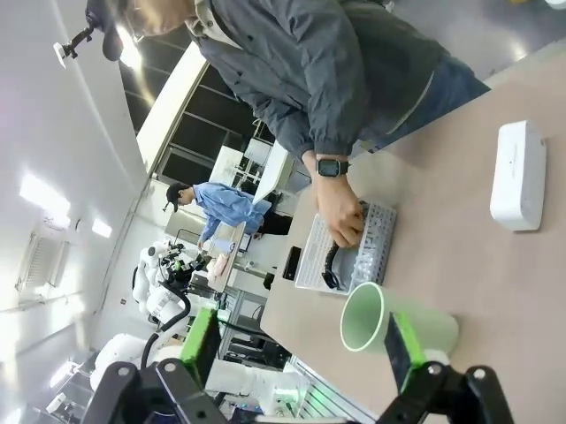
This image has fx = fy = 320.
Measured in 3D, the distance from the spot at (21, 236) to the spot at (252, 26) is 2.294 m.
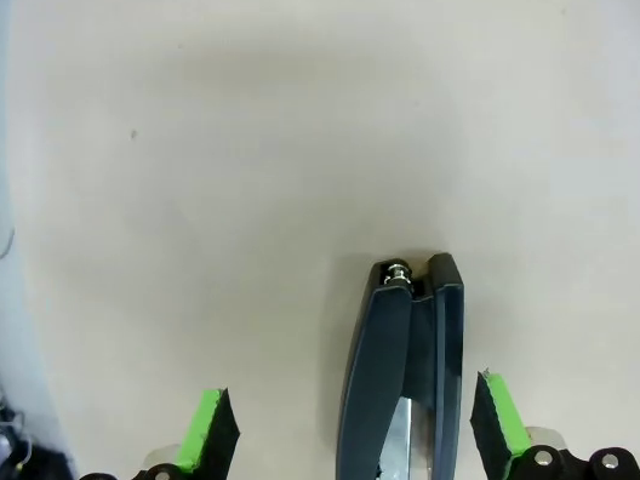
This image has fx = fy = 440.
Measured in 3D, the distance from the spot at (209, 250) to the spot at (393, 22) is 0.117 m.
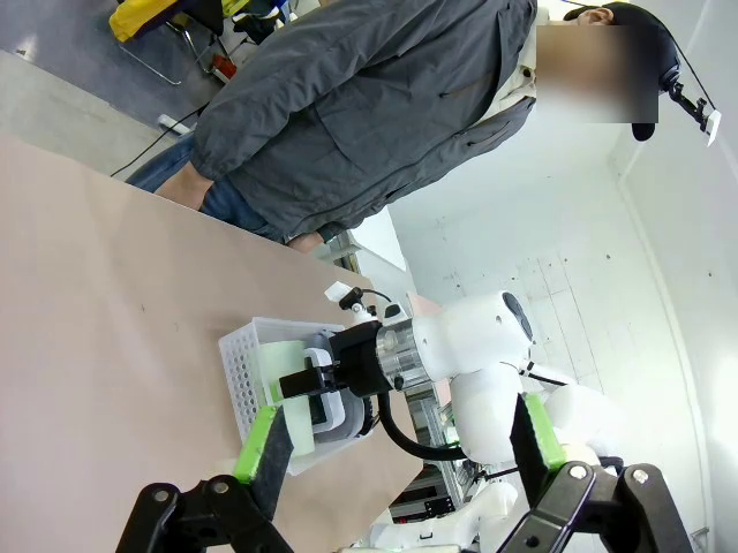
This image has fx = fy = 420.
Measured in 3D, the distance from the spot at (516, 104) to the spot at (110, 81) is 2.194 m.
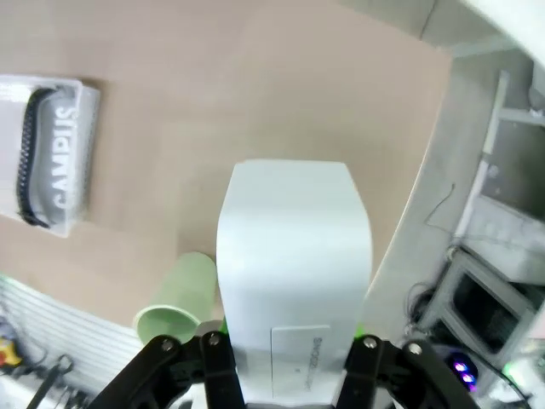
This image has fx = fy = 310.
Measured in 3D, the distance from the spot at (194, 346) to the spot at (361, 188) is 0.351 m.
